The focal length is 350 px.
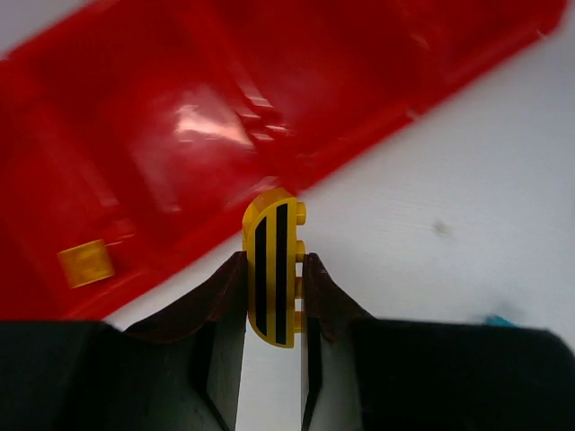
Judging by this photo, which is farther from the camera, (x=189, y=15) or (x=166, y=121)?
(x=166, y=121)

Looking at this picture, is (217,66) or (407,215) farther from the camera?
(407,215)

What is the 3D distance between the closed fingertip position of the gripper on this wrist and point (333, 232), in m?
0.168

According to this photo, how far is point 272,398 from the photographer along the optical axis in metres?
0.317

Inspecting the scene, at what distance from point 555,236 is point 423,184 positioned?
13.1 cm

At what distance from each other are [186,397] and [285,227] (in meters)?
0.082

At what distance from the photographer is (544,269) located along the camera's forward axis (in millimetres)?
315

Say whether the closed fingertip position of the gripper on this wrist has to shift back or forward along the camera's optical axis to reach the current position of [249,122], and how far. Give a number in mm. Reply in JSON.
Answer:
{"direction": "forward", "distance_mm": 78}

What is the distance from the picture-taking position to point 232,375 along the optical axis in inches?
4.18

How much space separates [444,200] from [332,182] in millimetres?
101

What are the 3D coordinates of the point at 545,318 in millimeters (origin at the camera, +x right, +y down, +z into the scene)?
(240, 89, 317)

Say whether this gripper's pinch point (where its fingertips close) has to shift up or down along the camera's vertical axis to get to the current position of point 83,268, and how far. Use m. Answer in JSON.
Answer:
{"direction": "down", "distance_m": 0.022}

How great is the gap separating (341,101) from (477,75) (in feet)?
0.342

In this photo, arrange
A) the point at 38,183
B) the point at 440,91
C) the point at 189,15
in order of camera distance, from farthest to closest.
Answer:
the point at 38,183 → the point at 440,91 → the point at 189,15

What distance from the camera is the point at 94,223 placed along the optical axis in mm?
225

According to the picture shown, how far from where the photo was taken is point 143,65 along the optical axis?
27.7 cm

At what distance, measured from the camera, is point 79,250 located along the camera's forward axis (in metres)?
0.283

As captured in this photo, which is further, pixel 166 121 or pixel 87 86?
pixel 166 121

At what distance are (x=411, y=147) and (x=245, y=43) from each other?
0.167 meters

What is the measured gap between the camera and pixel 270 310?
5.51 inches

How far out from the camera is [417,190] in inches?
12.17

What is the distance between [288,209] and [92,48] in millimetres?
204

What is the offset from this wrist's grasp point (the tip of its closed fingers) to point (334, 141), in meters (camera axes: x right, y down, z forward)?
(0.043, -0.076, 0.112)

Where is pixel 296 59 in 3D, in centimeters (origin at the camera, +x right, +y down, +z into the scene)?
(1.0, -13.7, 29.7)

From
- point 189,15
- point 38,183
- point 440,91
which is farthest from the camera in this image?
point 38,183

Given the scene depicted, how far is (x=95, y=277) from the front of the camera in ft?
0.921

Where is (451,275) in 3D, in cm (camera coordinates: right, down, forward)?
(15.1, 4.9, 31.4)
